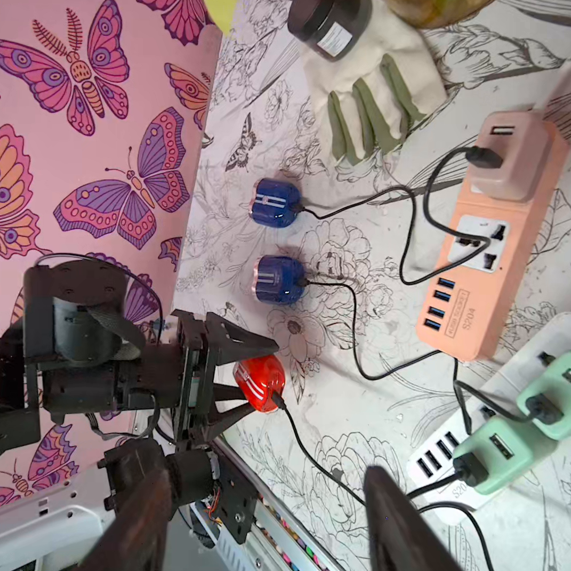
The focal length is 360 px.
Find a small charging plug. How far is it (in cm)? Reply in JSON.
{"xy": [506, 158], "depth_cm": 20.6}
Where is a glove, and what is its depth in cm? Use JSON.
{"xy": [375, 91], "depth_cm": 36.2}
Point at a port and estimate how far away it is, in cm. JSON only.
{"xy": [570, 376], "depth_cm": 17.8}
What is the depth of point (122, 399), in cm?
30.7
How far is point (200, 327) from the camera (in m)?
0.340
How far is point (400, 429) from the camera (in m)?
0.320
